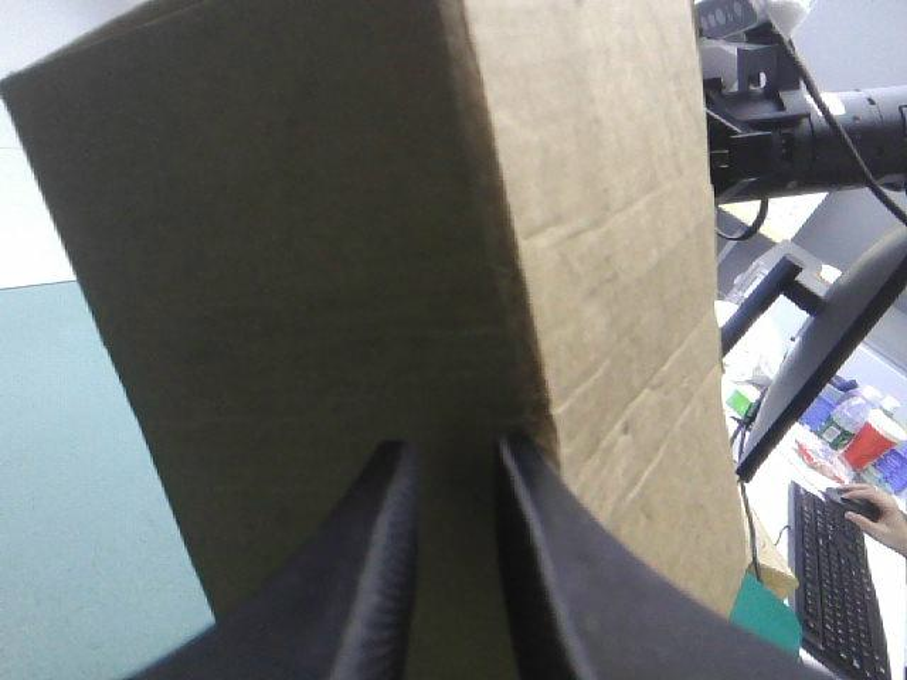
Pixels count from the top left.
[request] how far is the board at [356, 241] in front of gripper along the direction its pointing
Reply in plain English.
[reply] The board at [356, 241]: 0.012 m.
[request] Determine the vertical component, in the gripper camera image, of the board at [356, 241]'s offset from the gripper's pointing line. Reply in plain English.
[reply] Approximately 0.040 m up.
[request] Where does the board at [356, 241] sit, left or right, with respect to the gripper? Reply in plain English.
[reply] I'm going with left.
